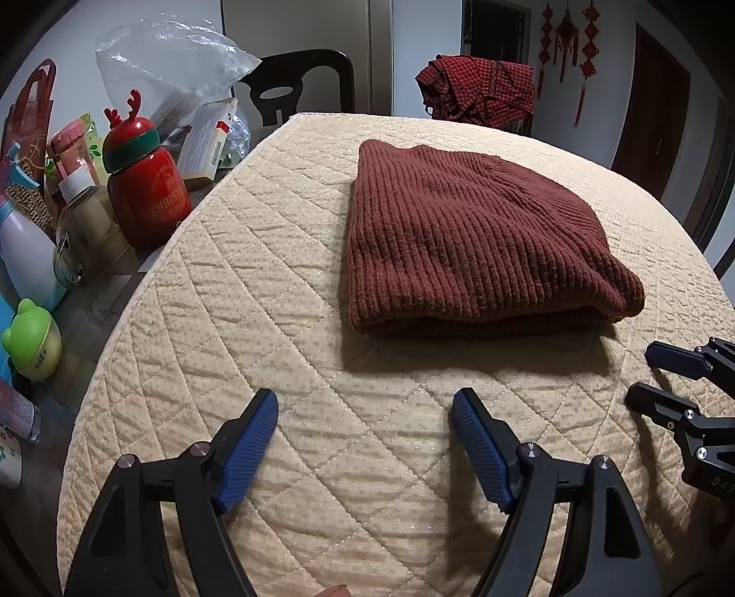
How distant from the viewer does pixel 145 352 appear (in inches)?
5.37

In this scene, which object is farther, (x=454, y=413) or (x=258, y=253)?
(x=258, y=253)

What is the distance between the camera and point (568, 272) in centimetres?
11.7

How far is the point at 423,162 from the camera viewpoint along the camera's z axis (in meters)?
0.218

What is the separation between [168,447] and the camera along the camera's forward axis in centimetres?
10.3

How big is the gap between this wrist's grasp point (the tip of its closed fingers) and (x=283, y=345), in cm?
4.6

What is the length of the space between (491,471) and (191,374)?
0.470 ft

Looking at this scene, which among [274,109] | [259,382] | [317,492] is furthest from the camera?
[274,109]

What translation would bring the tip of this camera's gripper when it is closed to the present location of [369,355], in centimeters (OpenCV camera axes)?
(0.3, -1.5, 0.6)

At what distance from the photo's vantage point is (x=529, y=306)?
12.5 centimetres

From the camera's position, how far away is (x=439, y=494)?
0.308 feet

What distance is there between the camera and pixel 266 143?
1.198 feet

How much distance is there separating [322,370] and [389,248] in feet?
0.229

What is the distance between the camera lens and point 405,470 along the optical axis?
0.101 m

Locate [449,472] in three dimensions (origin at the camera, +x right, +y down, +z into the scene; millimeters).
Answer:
(36, 64, 100)

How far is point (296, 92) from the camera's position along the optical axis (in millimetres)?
575

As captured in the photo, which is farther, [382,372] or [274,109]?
[274,109]

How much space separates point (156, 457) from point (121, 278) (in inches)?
7.51

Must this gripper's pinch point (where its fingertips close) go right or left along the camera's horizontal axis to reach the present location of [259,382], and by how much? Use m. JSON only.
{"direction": "left", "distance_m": 0.049}

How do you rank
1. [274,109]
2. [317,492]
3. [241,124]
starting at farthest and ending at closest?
[274,109], [241,124], [317,492]

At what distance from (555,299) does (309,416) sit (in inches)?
5.26

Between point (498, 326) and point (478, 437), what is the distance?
7.1cm

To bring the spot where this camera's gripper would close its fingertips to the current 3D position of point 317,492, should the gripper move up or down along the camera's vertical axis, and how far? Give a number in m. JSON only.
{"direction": "down", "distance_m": 0.035}

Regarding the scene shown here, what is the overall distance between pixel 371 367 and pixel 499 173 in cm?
18.7

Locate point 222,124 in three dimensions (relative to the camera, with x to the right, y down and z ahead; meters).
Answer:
(-0.193, -0.262, 0.291)

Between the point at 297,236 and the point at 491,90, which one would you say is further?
the point at 491,90

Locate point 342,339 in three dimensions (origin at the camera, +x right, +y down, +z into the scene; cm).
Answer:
(-1.0, 1.2, 14.3)
